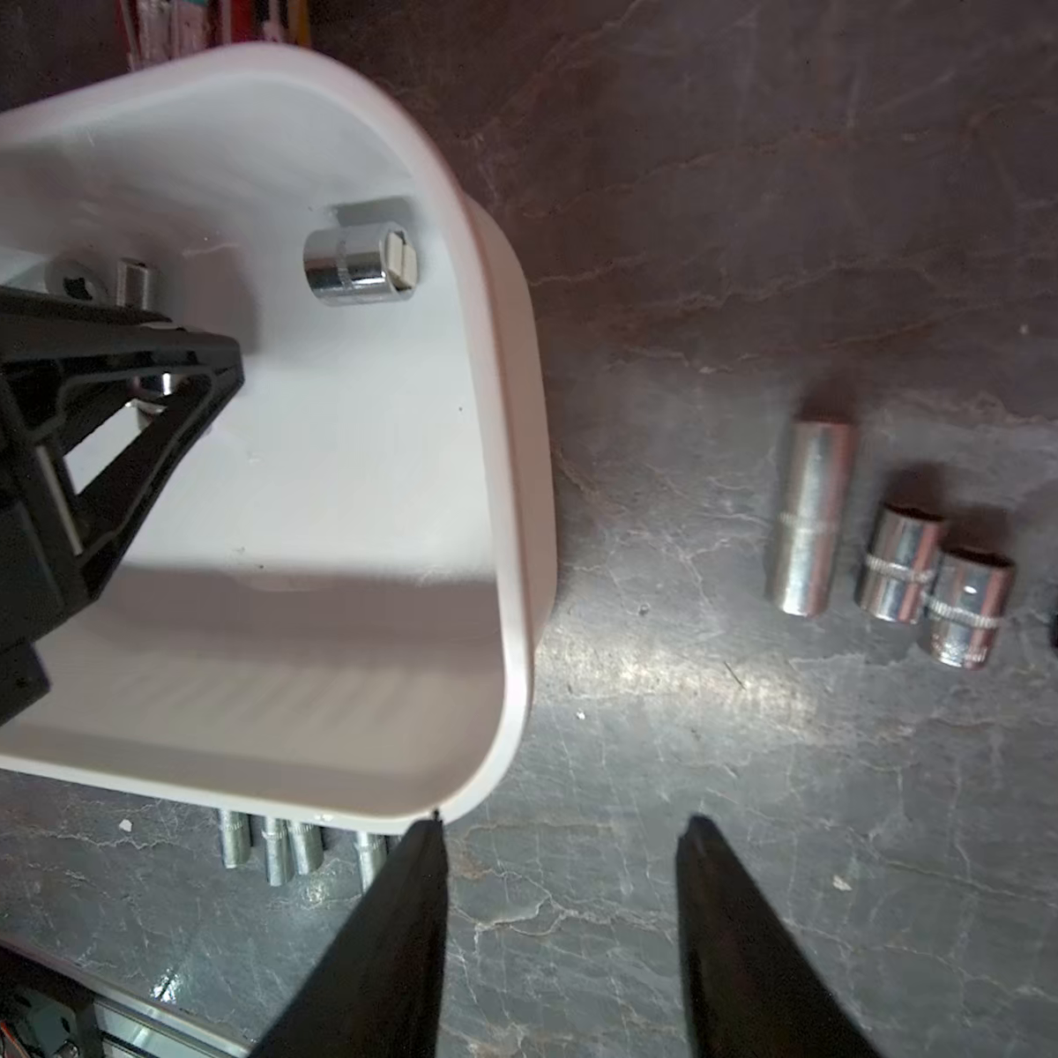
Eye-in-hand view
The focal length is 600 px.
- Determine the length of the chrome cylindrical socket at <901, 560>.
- about 0.027 m
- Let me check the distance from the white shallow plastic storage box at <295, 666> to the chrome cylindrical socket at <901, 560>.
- about 0.198 m
